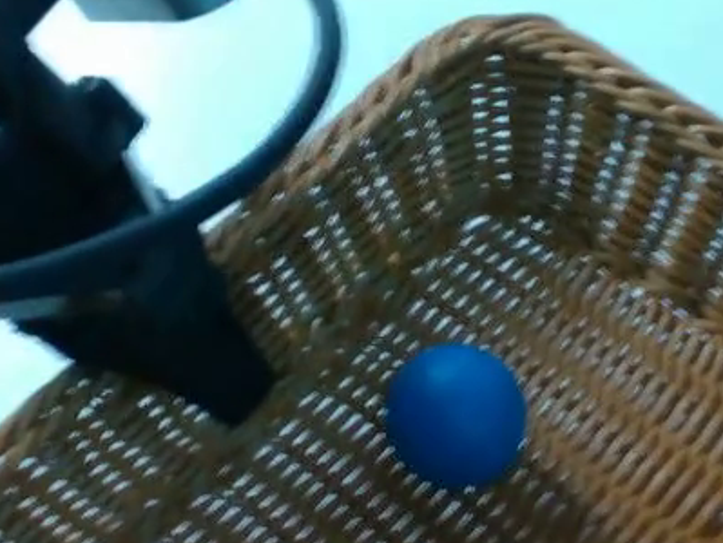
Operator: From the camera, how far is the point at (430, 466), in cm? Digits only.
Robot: 36.6
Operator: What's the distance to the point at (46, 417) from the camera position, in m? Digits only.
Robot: 0.339
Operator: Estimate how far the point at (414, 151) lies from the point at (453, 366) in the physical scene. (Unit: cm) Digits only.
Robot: 8.5
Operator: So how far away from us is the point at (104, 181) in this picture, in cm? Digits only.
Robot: 28.4
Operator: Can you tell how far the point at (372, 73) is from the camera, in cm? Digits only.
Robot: 56.9
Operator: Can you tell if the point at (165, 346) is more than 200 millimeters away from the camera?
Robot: Yep.
